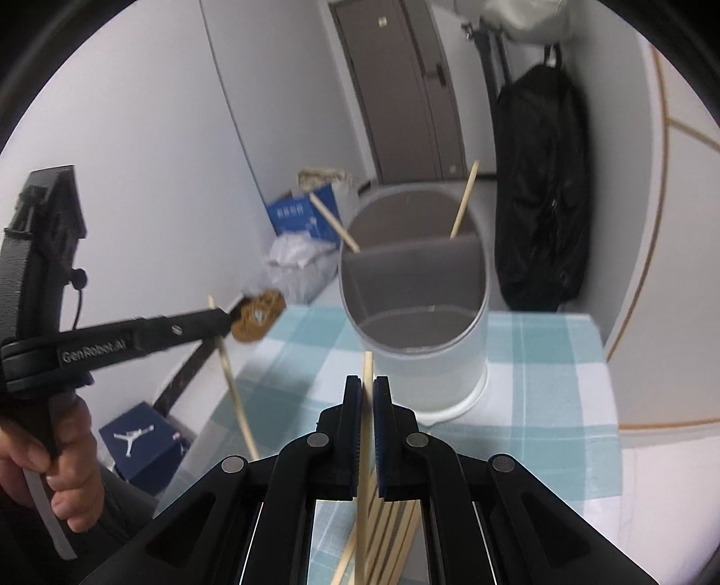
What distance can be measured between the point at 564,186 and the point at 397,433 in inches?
15.81

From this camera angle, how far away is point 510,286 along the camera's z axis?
1.523 feet

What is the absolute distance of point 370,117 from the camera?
202.2cm

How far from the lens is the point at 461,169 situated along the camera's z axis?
2.094m

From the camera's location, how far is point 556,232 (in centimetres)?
33.2

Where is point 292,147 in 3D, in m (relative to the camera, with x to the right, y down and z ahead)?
(-0.465, -1.001, 1.434)

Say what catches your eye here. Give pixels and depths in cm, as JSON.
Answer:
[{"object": "holder", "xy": [419, 315], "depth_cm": 19.3}]

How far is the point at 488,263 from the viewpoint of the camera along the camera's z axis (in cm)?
17.5

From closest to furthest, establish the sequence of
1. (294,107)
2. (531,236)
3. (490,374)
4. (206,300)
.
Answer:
(490,374) < (531,236) < (206,300) < (294,107)

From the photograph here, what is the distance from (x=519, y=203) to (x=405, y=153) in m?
2.210

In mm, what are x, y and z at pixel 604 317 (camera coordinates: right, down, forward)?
(332, 7, 288)

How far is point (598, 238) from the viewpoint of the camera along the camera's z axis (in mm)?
306

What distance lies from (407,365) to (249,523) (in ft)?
0.470

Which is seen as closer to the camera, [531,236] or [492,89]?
[531,236]

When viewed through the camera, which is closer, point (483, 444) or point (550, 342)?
point (483, 444)

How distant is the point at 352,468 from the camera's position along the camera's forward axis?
7.1cm

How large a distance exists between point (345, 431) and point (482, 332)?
131 millimetres

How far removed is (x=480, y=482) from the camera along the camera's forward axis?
64mm
